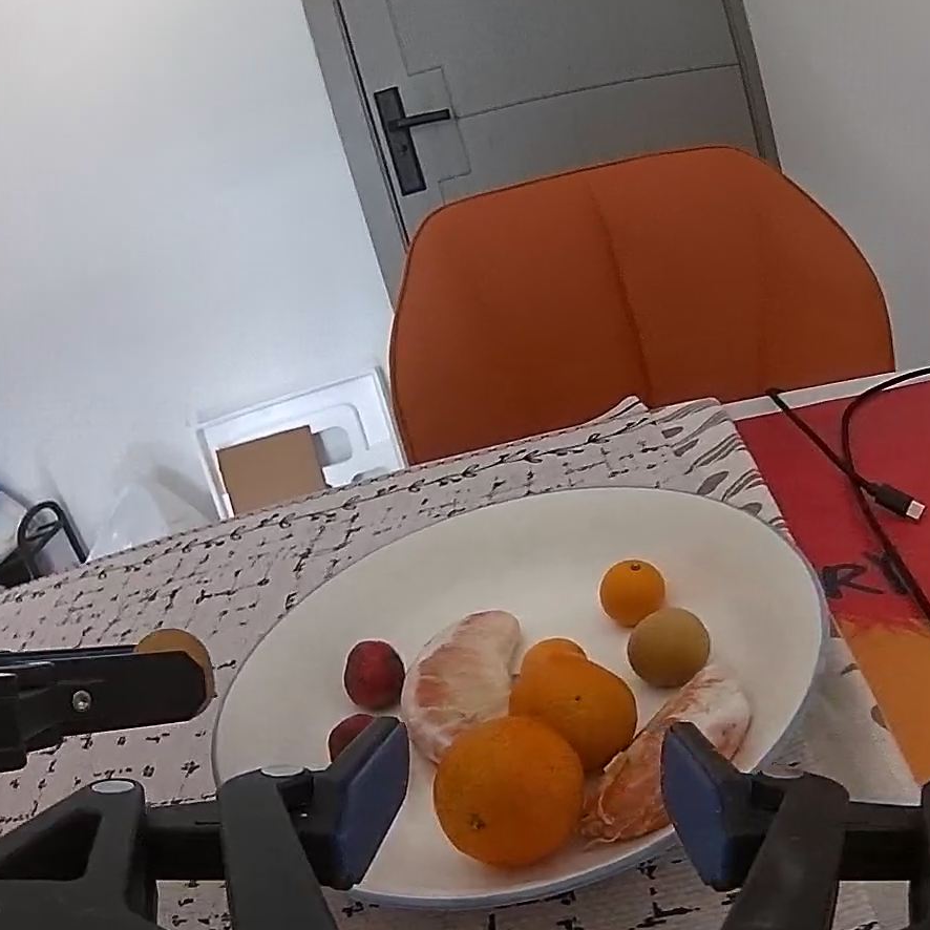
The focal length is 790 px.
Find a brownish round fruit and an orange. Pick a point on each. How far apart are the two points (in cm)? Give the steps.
Brownish round fruit: pixel (672, 646), depth ≈ 25.1 cm
Orange: pixel (509, 790), depth ≈ 19.2 cm
Offset across the image ≈ 5.9 cm
Depth offset = 25.1 − 19.2 = 5.9 cm
Straight-line distance = √(offset across the image² + depth offset²) = √(5.9² + 5.9²) = 8.3 cm
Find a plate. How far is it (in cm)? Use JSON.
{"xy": [719, 528], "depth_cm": 28.5}
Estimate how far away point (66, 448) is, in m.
1.734
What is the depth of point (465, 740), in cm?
20.6
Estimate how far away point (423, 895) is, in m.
0.171
